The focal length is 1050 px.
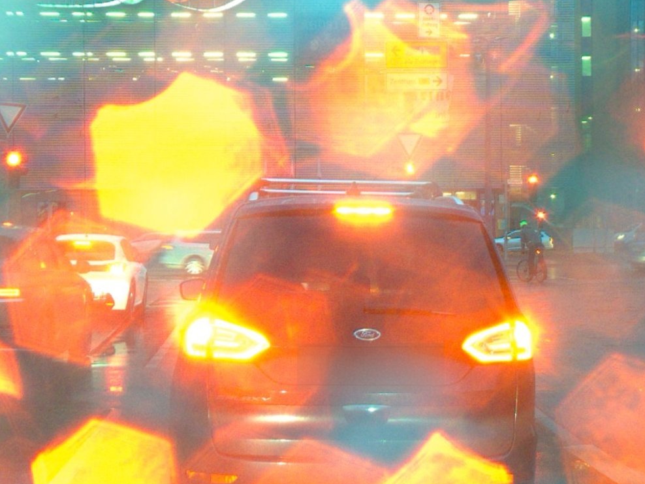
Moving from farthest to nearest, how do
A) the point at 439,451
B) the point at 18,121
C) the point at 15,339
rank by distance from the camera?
1. the point at 18,121
2. the point at 15,339
3. the point at 439,451

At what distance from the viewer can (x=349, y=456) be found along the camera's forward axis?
4.60 m

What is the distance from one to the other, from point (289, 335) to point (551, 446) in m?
1.27

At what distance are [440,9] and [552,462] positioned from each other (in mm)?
23424

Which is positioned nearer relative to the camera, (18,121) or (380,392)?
(380,392)

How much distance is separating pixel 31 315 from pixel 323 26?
1834 centimetres

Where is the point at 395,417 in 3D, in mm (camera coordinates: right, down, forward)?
(326, 737, 4660)

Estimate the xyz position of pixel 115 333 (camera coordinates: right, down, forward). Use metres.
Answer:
(-3.45, 1.46, 17.72)

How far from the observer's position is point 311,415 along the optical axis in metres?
4.67

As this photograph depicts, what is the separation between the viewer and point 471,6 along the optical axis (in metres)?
23.4

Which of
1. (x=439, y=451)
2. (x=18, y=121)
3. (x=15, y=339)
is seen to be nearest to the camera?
(x=439, y=451)

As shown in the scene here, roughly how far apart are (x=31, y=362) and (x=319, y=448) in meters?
5.97

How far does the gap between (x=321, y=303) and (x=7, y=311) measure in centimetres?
590

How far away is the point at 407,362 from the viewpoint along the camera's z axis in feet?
15.5

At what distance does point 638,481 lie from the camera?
676cm

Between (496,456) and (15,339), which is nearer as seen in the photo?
(496,456)

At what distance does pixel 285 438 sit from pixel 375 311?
0.66 meters

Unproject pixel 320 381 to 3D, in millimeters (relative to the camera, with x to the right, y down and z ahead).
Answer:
(-10, 588, 4669)

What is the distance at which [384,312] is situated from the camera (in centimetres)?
471

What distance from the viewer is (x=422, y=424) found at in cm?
467

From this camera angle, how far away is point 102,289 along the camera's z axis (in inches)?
698

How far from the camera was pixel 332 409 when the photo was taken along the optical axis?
15.3ft
